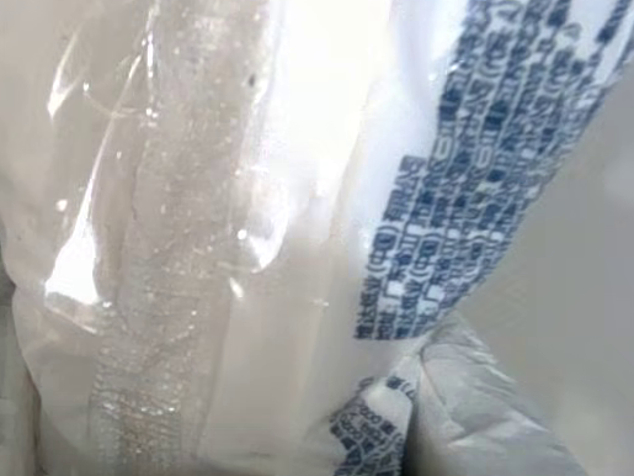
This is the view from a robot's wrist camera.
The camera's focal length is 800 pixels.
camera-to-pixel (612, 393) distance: 42.2 cm
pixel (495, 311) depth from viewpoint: 40.4 cm
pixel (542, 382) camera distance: 41.5 cm
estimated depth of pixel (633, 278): 41.1 cm
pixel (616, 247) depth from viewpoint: 40.7 cm
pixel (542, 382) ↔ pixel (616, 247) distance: 7.1 cm
